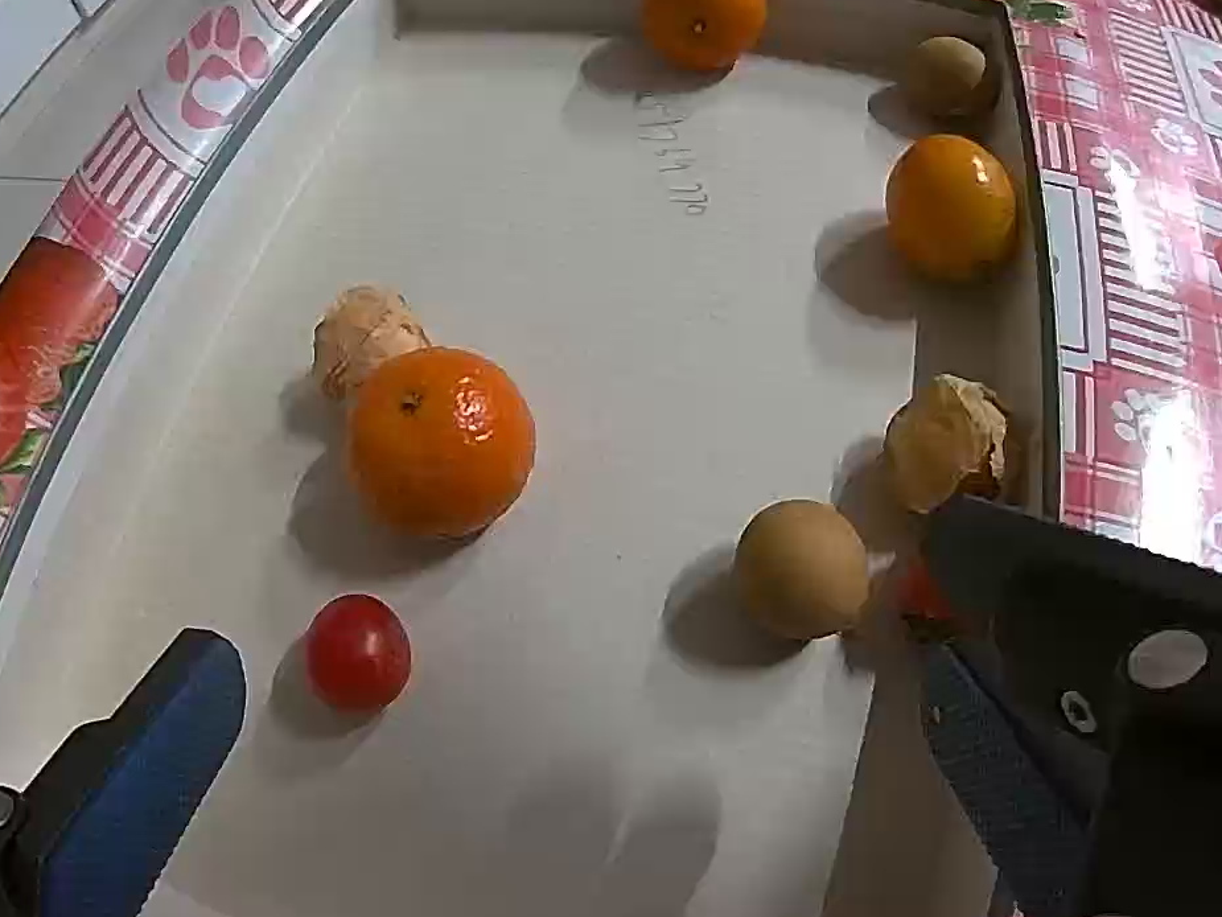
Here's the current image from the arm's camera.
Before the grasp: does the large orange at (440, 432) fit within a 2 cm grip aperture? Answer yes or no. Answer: no
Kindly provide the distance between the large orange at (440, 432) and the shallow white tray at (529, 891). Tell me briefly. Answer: 9.2 cm or so.
